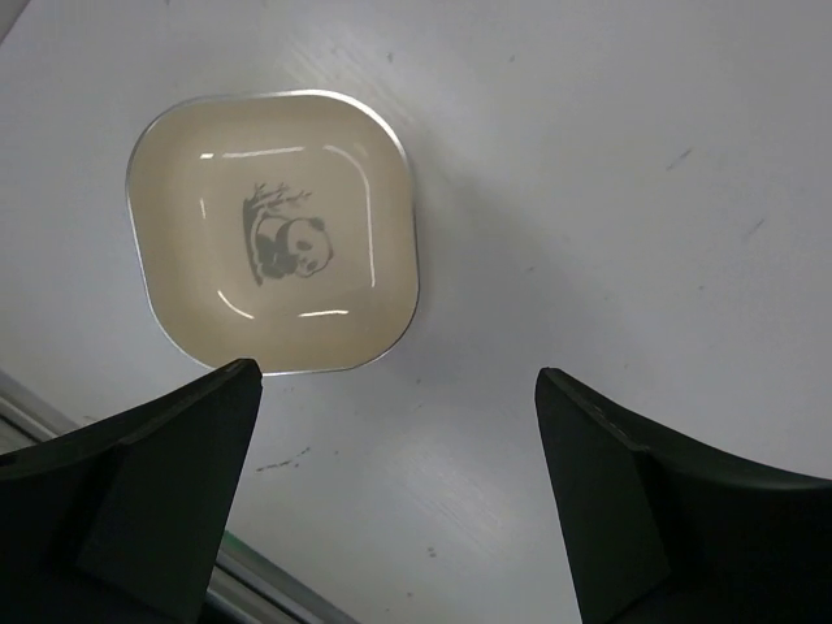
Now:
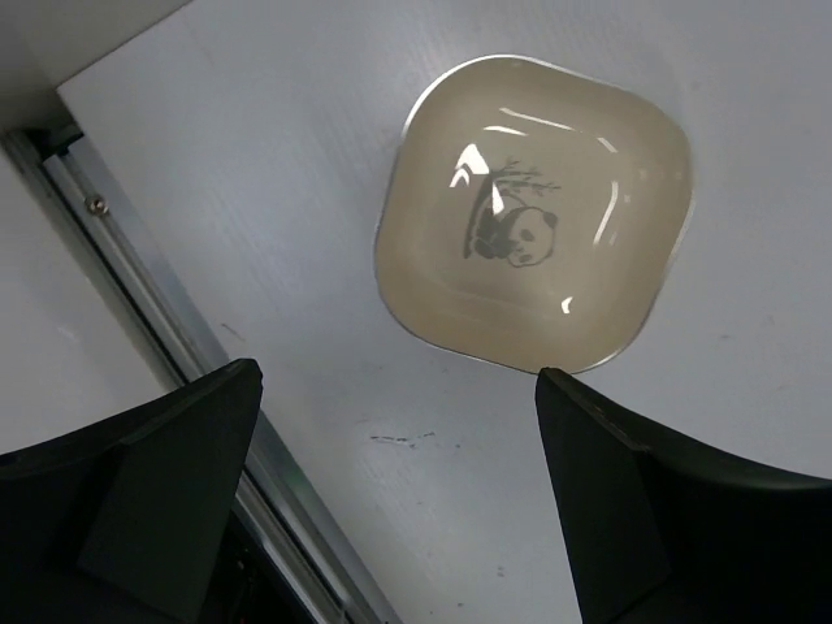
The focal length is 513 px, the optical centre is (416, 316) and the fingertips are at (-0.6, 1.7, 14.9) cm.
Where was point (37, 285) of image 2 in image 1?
out of view
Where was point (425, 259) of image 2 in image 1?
[218, 302]
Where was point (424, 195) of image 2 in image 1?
[189, 243]
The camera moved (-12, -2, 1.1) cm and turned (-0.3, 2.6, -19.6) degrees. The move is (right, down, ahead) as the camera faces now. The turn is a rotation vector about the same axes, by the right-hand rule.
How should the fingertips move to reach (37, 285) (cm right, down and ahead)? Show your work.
In image 1: out of view, so can't triangulate
Depth by eye ≈ 29.0 cm
Right of the camera ≈ -21.8 cm
Down from the camera ≈ -1.8 cm
Offset = (right, down, depth) - fingertips = (-21.8, -1.8, 29.0) - (-0.6, 1.7, 14.9) = (-21.2, -3.5, 14.1) cm
Is that point where the fingertips would close? no
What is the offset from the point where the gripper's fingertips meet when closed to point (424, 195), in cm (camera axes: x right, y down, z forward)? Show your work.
In image 1: (189, 243)
Lens distortion: small
Without the rotation = (189, 243) rotated by (0.3, -2.6, 19.6) degrees = (200, 161)
Disparity in x = 200 - 424 = -224 px
Pixels from centre = 200 - 416 = -216 px
Depth = (focal length × move right - pixels from centre × move ahead) / disparity = (513 × (-12) - (-216) × 1.1) / (-224) = (-6156 - (-237.6)) / (-224) = -5918.4 / (-224) = 26.4 cm
Right of the camera = (x - centre x) × depth / focal length = (424 - 416) × 26.4 / 513 = 0.4 cm
Down from the camera = (y - centre y) × depth / focal length = (195 - 316) × 26.4 / 513 = -6.2 cm
Offset = (right, down, depth) - fingertips = (0.4, -6.2, 26.4) - (-0.6, 1.7, 14.9) = (1.0, -7.9, 11.5) cm
Is that point where the fingertips would close? no
